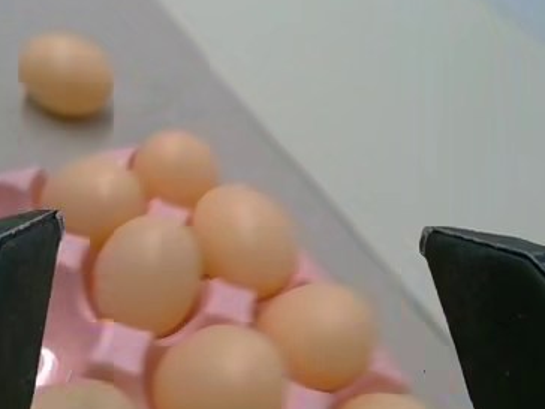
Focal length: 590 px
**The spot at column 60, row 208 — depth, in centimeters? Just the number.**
21.8

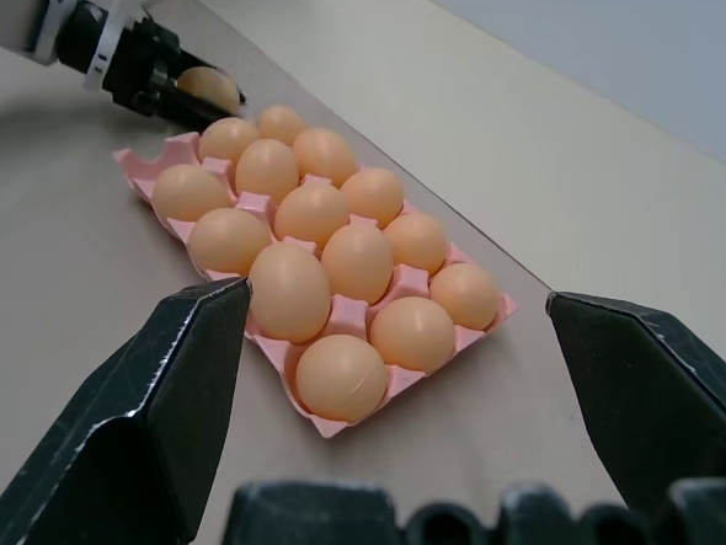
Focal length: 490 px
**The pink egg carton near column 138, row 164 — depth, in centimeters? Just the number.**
31.4

